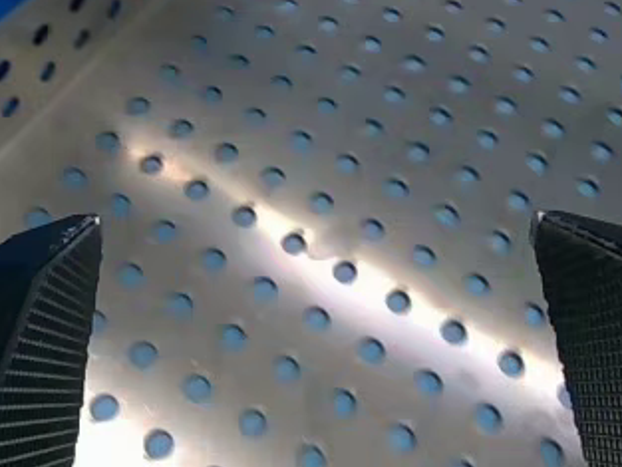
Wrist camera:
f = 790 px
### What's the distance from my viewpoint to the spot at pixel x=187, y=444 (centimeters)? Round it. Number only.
19

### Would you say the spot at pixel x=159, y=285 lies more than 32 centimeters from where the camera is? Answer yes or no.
No

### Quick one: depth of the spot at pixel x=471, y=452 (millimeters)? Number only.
202

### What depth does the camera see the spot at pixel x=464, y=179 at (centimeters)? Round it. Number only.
24

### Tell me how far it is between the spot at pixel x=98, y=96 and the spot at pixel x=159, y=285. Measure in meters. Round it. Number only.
0.07

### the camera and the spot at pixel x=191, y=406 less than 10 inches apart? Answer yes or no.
Yes

